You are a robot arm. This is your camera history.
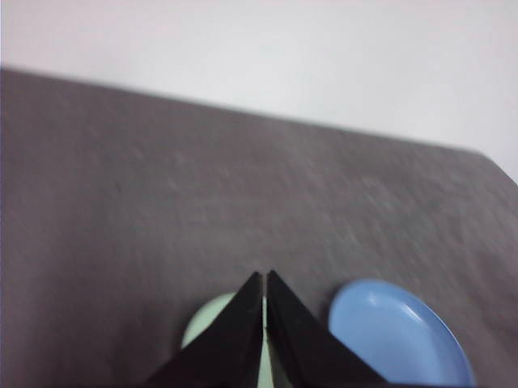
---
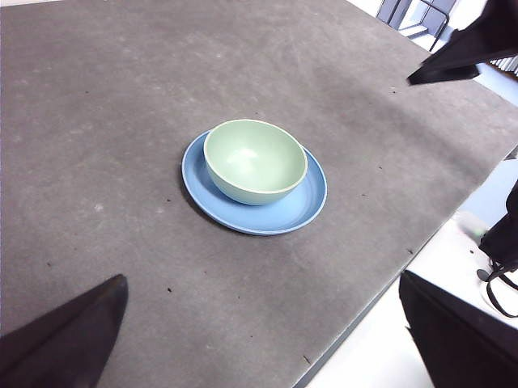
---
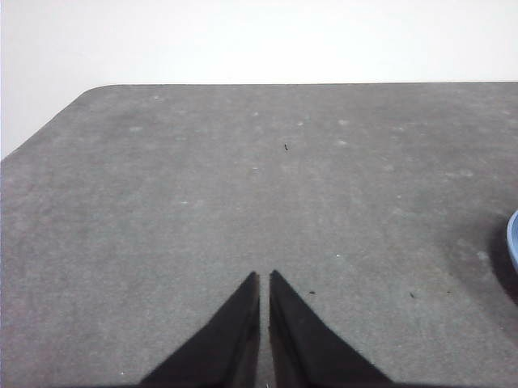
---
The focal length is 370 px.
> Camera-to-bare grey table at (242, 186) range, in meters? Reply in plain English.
Roughly 0.397 meters from the viewpoint.
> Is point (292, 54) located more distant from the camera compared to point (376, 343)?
Yes
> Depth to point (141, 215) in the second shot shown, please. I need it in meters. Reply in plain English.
Around 0.443 meters.
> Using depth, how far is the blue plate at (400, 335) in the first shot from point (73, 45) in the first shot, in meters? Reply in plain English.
Approximately 0.689 meters.
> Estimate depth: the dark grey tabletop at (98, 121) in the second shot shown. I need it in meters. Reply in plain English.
Looks like 0.531 meters.
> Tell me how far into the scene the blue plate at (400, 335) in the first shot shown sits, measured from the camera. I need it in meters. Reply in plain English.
The depth is 0.496 meters.
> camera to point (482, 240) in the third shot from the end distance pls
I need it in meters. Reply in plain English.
Roughly 0.768 meters.
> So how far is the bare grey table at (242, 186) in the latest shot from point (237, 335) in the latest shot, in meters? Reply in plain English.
It comes to 0.317 meters.
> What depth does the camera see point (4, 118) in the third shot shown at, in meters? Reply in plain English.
0.708 meters.
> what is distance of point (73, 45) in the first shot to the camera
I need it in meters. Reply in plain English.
Roughly 0.631 meters from the viewpoint.
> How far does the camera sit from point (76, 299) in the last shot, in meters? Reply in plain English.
0.267 meters, roughly.
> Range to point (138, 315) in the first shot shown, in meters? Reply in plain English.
It's 0.397 meters away.
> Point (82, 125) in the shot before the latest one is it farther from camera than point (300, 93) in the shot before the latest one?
No
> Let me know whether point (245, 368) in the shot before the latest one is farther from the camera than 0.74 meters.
No
